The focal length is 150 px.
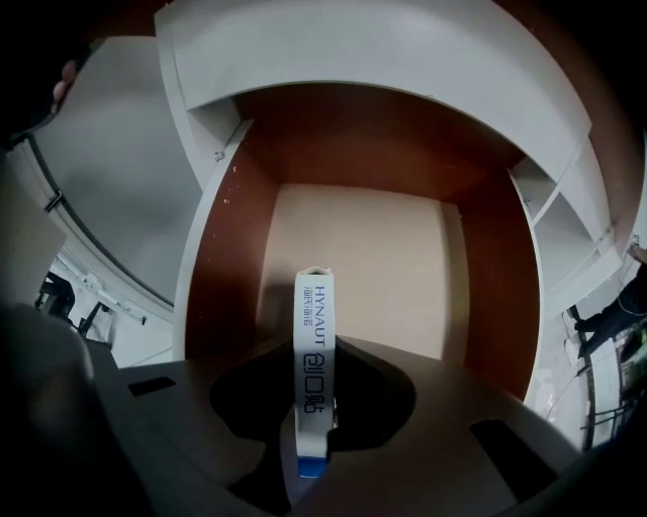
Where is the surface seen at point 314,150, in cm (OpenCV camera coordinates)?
(-0.7, -10.6, 13.1)

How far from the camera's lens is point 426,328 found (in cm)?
13.4

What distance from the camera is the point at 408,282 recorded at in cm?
14.5

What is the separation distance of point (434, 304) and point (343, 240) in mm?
120

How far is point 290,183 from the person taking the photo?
176 mm

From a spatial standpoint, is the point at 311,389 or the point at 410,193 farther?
the point at 410,193

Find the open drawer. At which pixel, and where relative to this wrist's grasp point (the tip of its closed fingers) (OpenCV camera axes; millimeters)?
(380,256), offset (67, -55, 46)

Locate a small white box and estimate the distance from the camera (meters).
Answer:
(315, 309), 0.093 meters

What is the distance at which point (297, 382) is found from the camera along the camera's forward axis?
0.259 ft

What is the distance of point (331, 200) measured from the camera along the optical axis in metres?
0.168

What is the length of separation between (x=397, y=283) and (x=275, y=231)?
14.0 centimetres

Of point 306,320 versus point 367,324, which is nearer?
point 306,320

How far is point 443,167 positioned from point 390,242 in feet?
0.329

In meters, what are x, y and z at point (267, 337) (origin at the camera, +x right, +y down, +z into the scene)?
(-0.054, 0.078, 0.137)

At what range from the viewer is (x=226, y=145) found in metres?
0.099

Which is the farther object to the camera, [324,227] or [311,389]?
[324,227]

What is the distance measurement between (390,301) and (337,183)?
14.4 cm

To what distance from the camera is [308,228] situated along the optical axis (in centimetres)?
16.2

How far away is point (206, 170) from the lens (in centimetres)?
9.4
